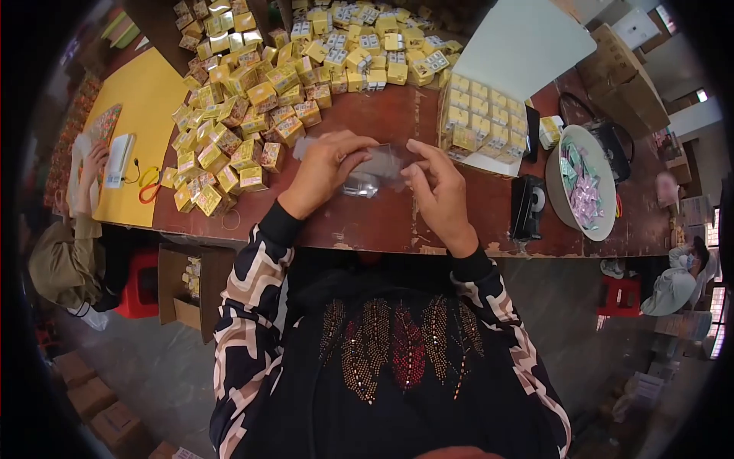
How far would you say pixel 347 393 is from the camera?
0.607 ft

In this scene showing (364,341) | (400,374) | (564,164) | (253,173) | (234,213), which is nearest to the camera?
(400,374)

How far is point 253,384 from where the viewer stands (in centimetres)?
18.2

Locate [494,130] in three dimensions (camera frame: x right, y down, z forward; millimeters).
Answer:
(245, -211, 424)

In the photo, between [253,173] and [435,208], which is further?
[253,173]

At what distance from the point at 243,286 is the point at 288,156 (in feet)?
0.94

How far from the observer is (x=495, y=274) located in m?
0.35

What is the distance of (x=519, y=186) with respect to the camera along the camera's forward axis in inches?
19.03

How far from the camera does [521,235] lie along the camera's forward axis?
0.48 metres

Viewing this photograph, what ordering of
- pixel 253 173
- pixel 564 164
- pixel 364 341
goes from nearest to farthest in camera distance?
1. pixel 364 341
2. pixel 253 173
3. pixel 564 164

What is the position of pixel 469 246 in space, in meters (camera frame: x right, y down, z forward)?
(0.135, 0.025, 0.331)

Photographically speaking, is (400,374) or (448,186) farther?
(448,186)

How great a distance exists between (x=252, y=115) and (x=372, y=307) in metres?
0.40

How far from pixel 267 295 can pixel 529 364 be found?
400mm

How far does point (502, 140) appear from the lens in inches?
16.97

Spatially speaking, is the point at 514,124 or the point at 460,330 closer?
the point at 460,330

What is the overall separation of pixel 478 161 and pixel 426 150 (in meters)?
0.26

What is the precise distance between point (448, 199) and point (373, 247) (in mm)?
210

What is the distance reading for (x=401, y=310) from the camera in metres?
0.28

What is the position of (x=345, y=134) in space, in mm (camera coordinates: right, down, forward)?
(-46, -132, 307)

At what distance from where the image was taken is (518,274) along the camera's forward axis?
1.25 meters

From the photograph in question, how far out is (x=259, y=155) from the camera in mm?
392

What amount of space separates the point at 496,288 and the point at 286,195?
36.1 centimetres
